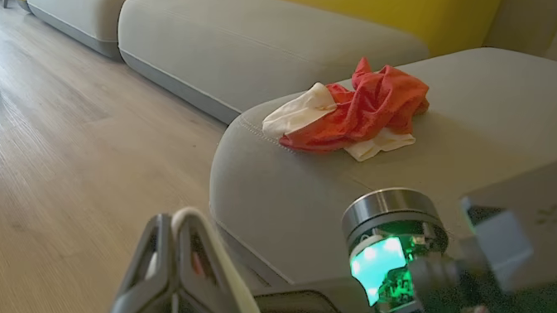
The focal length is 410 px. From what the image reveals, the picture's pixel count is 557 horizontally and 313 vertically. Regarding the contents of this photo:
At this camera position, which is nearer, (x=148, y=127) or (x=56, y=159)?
(x=56, y=159)

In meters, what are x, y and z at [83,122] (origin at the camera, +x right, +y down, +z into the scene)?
(-0.680, -0.125, 1.314)

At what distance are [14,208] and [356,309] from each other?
98.5 cm

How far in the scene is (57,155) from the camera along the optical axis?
3.671 ft

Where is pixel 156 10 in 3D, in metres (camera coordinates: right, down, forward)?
(-0.466, -0.562, 1.501)

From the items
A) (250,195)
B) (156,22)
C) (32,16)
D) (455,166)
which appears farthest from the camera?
(32,16)

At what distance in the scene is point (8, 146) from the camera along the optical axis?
1104mm

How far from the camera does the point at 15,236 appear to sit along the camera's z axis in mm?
812

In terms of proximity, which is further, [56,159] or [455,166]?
[56,159]

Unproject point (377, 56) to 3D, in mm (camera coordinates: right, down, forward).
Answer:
(268, -281, 1238)

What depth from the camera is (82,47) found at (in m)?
1.975

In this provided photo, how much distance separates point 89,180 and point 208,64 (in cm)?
55.4

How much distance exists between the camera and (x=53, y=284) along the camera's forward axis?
0.729 meters

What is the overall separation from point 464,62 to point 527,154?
47.0 centimetres

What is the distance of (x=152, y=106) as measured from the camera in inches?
59.08

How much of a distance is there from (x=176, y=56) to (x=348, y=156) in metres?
0.999

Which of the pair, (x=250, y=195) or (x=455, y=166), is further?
(x=250, y=195)

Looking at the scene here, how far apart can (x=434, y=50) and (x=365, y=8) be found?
284 millimetres

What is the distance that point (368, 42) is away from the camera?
1.257m

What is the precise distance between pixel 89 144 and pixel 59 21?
1.290 meters

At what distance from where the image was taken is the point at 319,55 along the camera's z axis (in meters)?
1.117

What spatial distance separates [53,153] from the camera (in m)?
1.123

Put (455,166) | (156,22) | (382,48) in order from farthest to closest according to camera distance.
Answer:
(156,22) > (382,48) > (455,166)
